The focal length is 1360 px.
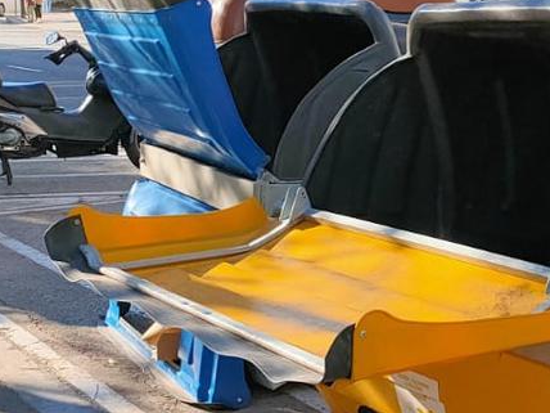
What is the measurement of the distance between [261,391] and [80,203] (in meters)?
5.67

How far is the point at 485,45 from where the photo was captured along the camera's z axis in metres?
4.68

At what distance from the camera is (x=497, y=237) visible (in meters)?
5.07

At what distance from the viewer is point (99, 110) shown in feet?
41.2

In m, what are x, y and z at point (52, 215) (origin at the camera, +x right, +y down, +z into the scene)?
(-1.79, 0.08, 11.04)

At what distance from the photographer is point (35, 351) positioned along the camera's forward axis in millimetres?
7022

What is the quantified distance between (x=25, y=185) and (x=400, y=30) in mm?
6270

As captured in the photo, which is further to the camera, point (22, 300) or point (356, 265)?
point (22, 300)

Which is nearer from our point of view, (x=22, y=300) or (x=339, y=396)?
(x=339, y=396)

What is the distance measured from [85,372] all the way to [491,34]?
304 centimetres

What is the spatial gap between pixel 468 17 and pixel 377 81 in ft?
2.16

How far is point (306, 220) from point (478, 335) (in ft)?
6.09

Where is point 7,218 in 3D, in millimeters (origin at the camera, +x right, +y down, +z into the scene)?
(-2132, 96, 10978)

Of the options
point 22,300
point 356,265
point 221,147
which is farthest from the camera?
point 22,300

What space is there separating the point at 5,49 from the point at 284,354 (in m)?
33.7

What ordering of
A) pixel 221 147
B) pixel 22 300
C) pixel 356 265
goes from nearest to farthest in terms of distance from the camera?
pixel 356 265
pixel 221 147
pixel 22 300

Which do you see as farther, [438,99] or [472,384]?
[438,99]

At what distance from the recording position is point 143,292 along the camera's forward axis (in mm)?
4472

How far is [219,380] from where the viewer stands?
5929mm

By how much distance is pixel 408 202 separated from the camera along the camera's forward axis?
16.9ft

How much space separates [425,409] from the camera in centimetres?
410

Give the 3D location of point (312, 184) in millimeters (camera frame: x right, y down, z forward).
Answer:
(141, -80, 5033)

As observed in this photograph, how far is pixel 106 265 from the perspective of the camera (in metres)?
4.72
